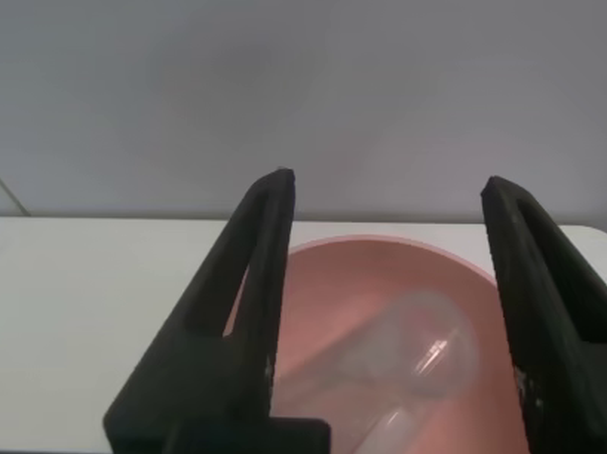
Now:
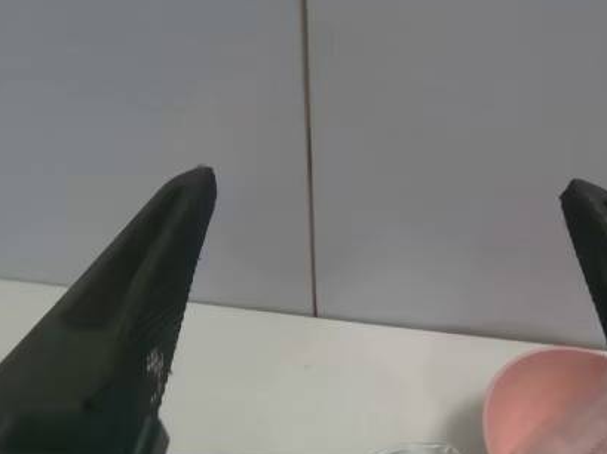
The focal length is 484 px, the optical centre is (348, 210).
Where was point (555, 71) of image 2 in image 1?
out of view
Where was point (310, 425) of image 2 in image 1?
out of view
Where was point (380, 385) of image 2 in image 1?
[98, 311]
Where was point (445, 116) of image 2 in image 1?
out of view
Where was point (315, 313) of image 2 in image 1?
[18, 208]
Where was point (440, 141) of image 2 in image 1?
out of view
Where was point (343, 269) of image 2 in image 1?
[6, 133]
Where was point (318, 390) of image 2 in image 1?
out of view
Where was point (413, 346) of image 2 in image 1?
[165, 243]
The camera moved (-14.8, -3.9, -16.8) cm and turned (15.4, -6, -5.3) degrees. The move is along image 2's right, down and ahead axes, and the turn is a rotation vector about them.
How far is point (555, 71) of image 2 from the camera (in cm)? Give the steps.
In image 1: out of view, so can't triangulate
Estimated depth ≈ 31.0 cm
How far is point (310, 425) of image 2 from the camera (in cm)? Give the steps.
In image 1: out of view, so can't triangulate
Estimated depth ≈ 39.3 cm
